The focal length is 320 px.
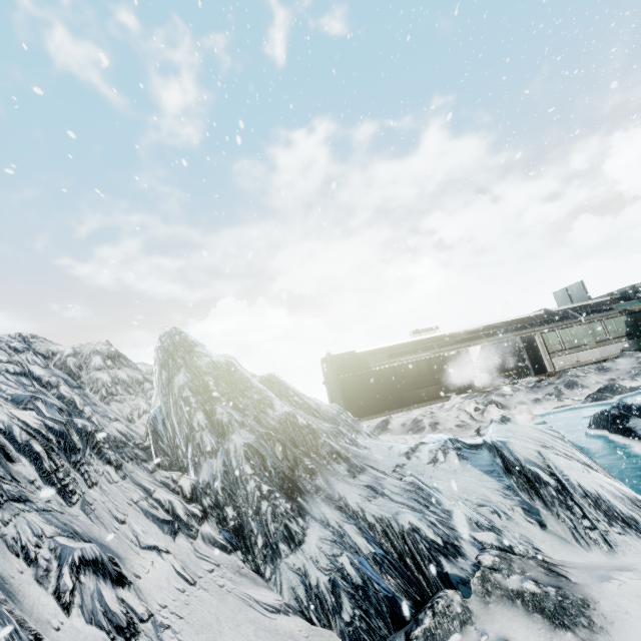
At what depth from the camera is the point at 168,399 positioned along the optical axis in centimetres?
703

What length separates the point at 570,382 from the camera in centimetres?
1639

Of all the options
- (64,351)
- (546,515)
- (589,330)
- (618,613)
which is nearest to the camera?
(618,613)

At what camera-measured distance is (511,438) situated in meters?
5.94

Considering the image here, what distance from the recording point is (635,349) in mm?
22297

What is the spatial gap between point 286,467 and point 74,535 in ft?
9.40

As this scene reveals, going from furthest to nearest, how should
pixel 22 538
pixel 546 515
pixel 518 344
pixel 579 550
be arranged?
pixel 518 344, pixel 546 515, pixel 579 550, pixel 22 538

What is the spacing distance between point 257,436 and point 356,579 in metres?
2.65

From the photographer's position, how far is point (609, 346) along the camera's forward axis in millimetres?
22219

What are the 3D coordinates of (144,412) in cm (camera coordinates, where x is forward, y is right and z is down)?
(793, -435, 227)

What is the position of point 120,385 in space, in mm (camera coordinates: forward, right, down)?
(8273, -5158, 1668)

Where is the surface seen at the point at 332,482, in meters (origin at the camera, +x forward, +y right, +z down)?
(5.12, 0.18, 2.59)

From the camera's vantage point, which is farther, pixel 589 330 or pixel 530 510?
pixel 589 330

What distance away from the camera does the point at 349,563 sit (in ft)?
13.1

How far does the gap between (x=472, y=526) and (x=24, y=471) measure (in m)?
5.85

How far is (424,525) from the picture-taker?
4168 millimetres

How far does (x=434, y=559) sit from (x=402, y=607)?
2.06 feet

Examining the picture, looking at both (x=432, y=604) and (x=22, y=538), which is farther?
(x=432, y=604)

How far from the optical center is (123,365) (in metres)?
8.95

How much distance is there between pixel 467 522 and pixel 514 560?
915 millimetres

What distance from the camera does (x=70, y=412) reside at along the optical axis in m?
6.08

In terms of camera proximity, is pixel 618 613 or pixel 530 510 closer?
pixel 618 613

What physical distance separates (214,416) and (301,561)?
9.91ft
